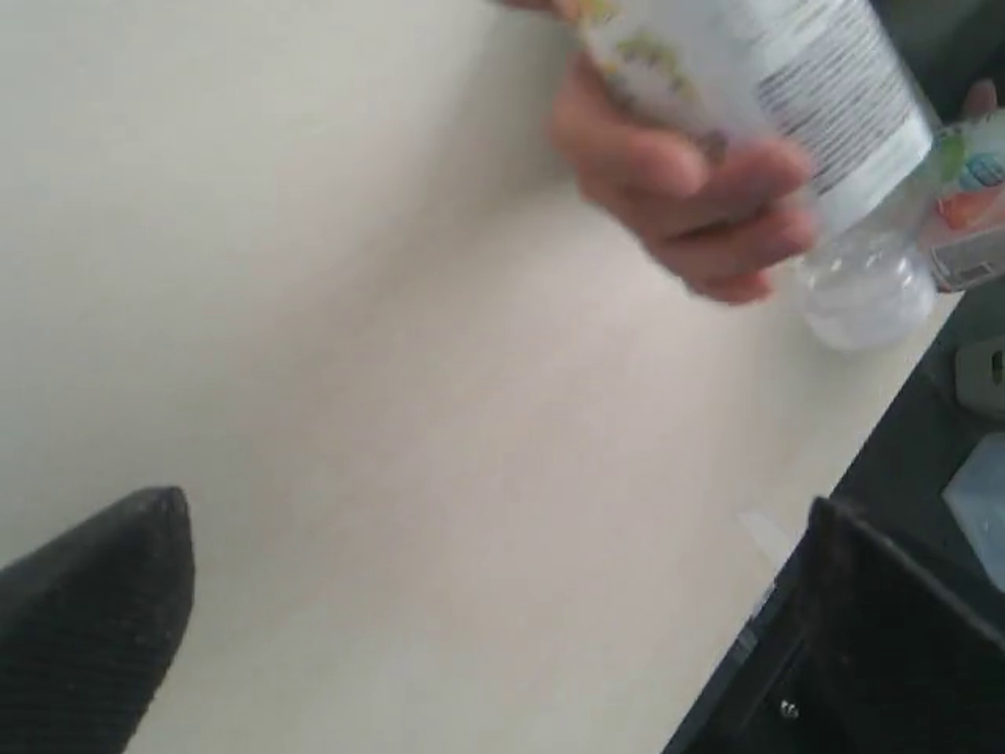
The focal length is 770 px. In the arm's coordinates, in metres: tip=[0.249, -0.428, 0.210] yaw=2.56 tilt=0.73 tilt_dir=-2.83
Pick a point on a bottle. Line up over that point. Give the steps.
Bottle: pixel (727, 71)
Going straight down, the gripper lands at: (228, 510)
Gap right in the image: about 0.083 m
Gap up in the image: about 0.117 m
Image right, in the arm's axes = (cos(yaw), sin(yaw)) = (cos(2.56), sin(2.56)) = (-0.836, 0.549)
Image up, in the arm's axes = (-sin(yaw), cos(yaw)) = (-0.549, -0.836)
Move = gap right * image right + gap up * image up = 0.083 * (-0.836, 0.549) + 0.117 * (-0.549, -0.836) = (-0.134, -0.052) m
Goal = tip + move = (0.249, -0.428) + (-0.134, -0.052) = (0.115, -0.480) m
Distance to move = sqrt((-0.134)^2 + (-0.052)^2) = 0.144 m
Lined up already (within 0.02 m)? 0.144 >= 0.02, so no
